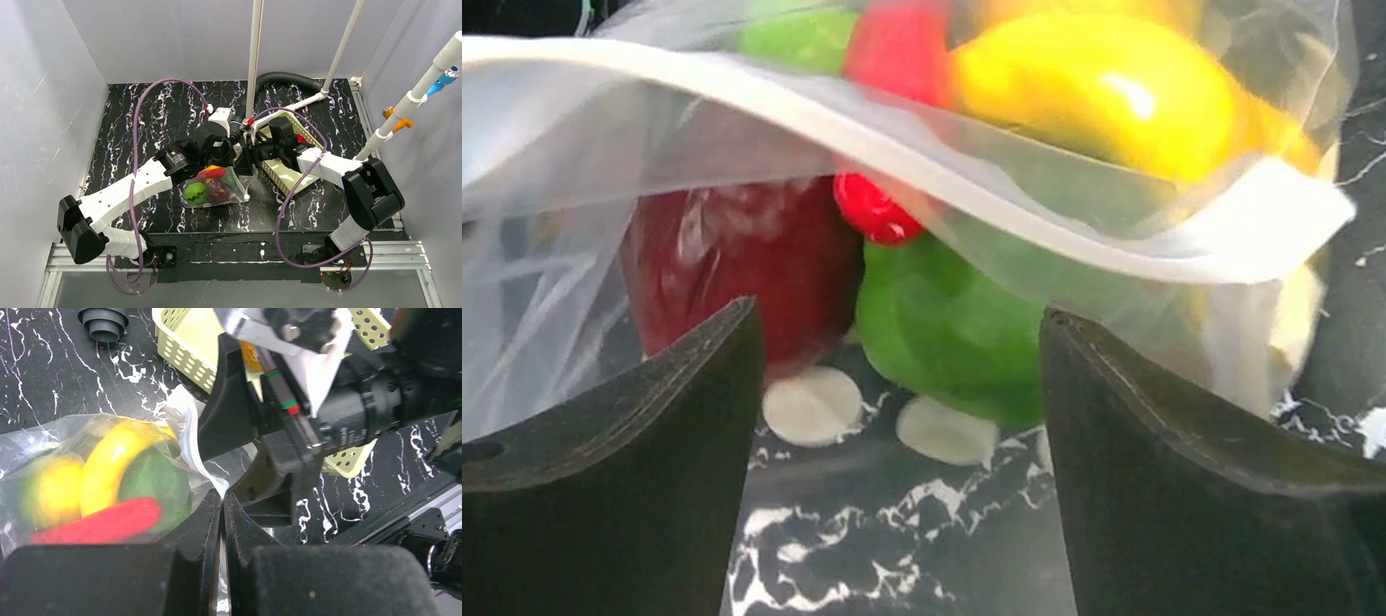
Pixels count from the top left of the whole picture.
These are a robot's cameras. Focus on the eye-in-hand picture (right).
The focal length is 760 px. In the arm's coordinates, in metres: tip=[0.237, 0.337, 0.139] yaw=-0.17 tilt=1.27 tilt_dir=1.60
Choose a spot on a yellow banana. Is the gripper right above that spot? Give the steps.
Yellow banana: pixel (1092, 86)
Going straight down, the gripper lands at: (983, 342)
Offset right in the picture ≈ 0.041 m
Offset up in the picture ≈ 0.052 m
Picture right, in the arm's axes = (cos(yaw), sin(yaw)) = (cos(-0.17), sin(-0.17)) = (0.986, -0.169)
Picture up, in the arm's axes = (-sin(yaw), cos(yaw)) = (0.169, 0.986)
Move = offset right × picture right + offset up × picture up = 0.041 × (0.986, -0.169) + 0.052 × (0.169, 0.986) = (0.049, 0.044) m
Target = tip + move = (0.237, 0.337) + (0.049, 0.044) = (0.286, 0.381) m
Distance to move = √(0.049² + 0.044²) = 0.066 m
Lined up (within 0.02 m)? 0.066 ≥ 0.02, so no
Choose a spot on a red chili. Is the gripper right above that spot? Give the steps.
Red chili: pixel (901, 51)
Going straight down, the gripper lands at: (983, 342)
Offset right in the picture ≈ -0.013 m
Offset up in the picture ≈ 0.080 m
Picture right, in the arm's axes = (cos(yaw), sin(yaw)) = (cos(-0.17), sin(-0.17)) = (0.986, -0.169)
Picture up, in the arm's axes = (-sin(yaw), cos(yaw)) = (0.169, 0.986)
Move = offset right × picture right + offset up × picture up = -0.013 × (0.986, -0.169) + 0.080 × (0.169, 0.986) = (0.001, 0.081) m
Target = tip + move = (0.237, 0.337) + (0.001, 0.081) = (0.238, 0.418) m
Distance to move = √(0.001² + 0.081²) = 0.081 m
Lined up (within 0.02 m)? 0.081 ≥ 0.02, so no
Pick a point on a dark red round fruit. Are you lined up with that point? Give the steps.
Dark red round fruit: pixel (735, 251)
Going straight down, the gripper lands at: (983, 342)
Offset right in the picture ≈ -0.067 m
Offset up in the picture ≈ 0.030 m
Picture right, in the arm's axes = (cos(yaw), sin(yaw)) = (cos(-0.17), sin(-0.17)) = (0.986, -0.169)
Picture up, in the arm's axes = (-sin(yaw), cos(yaw)) = (0.169, 0.986)
Move = offset right × picture right + offset up × picture up = -0.067 × (0.986, -0.169) + 0.030 × (0.169, 0.986) = (-0.061, 0.041) m
Target = tip + move = (0.237, 0.337) + (-0.061, 0.041) = (0.176, 0.378) m
Distance to move = √((-0.061)² + 0.041²) = 0.073 m
Lined up (within 0.02 m)? 0.073 ≥ 0.02, so no
